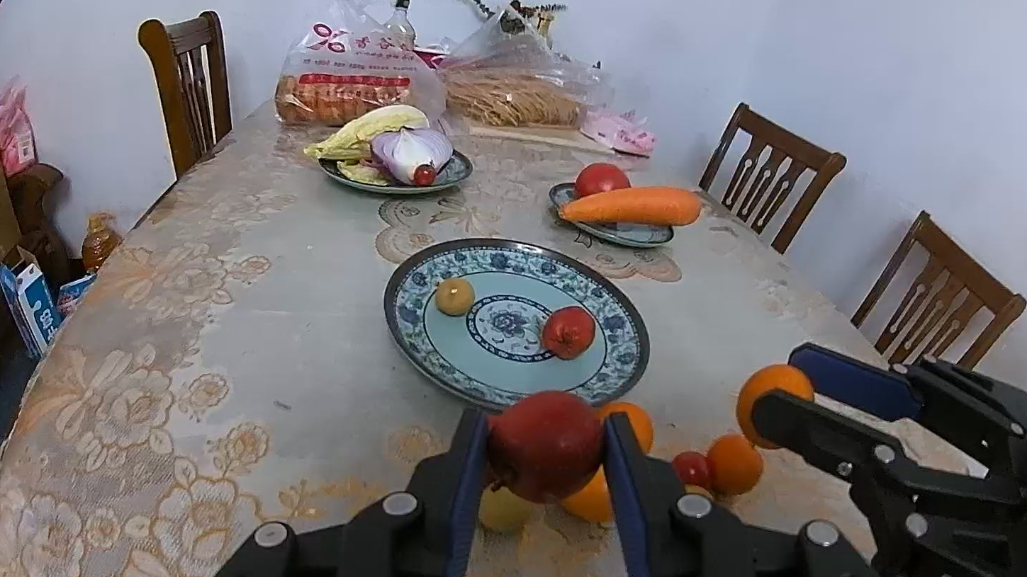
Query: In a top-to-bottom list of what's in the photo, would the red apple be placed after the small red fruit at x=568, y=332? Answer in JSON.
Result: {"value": "yes"}
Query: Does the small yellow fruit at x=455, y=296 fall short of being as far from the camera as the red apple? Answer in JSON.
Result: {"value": "no"}
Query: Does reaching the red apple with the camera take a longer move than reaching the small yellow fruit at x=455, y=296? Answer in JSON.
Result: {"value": "no"}
